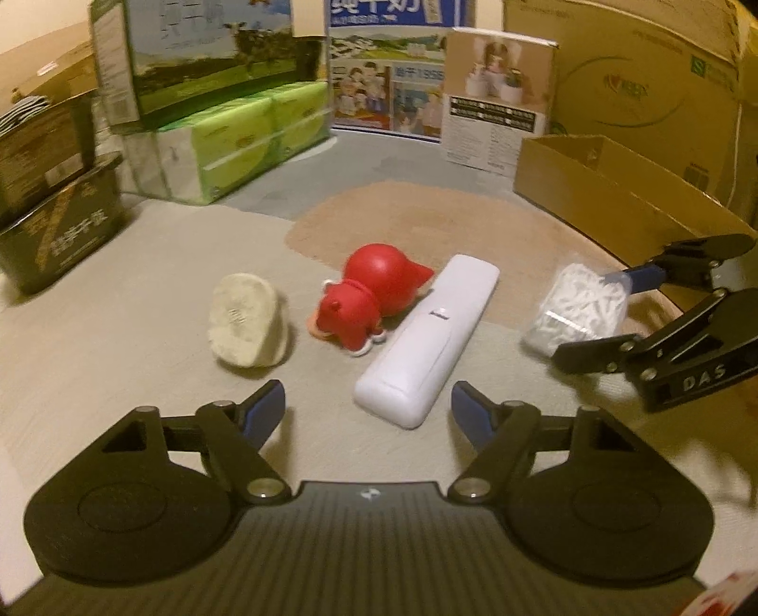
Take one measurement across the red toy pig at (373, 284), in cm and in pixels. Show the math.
Physical size ≈ 6.2 cm
Endpoints: (335, 335), (399, 250)
Apparent size = √((399 − 335)² + (335 − 250)²) = 106 px
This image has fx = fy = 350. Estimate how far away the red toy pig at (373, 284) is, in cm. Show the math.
Distance = focal length × physical size / apparent size = 350 × 6.2 / 106 = 20.5 cm
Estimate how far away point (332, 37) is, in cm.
44.2
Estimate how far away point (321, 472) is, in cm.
14.6
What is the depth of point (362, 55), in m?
0.446
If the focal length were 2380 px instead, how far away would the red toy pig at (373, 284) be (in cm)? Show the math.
Distance = focal length × physical size / apparent size = 2380 × 6.2 / 106 = 139.2 cm
